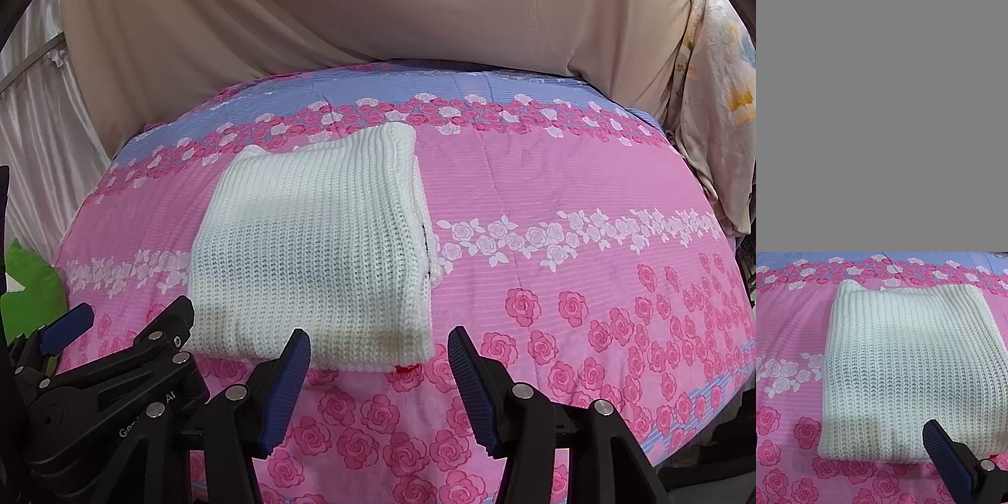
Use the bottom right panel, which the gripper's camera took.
(1) Say the depth of the spot at pixel (914, 493). (in millimetres) A rough figure will do. Spell it out.
Solution: two hundred three millimetres
(2) The spot at pixel (780, 260) and the folded white chunky-knit sweater at (916, 373): which one is nearer to the camera?
Solution: the folded white chunky-knit sweater at (916, 373)
(3) What's the camera's distance to the spot at pixel (849, 341) (millimetres)? A rough figure will do. Spell it out.
Solution: two hundred twenty millimetres
(4) From the camera's point of view, which is nearer: the spot at pixel (871, 278) or the spot at pixel (926, 464)?
Solution: the spot at pixel (926, 464)
(5) Estimate how far from the lens the spot at pixel (889, 440) is. (in millimetres) A rough figure will do. Spell it out.
Solution: one hundred ninety millimetres
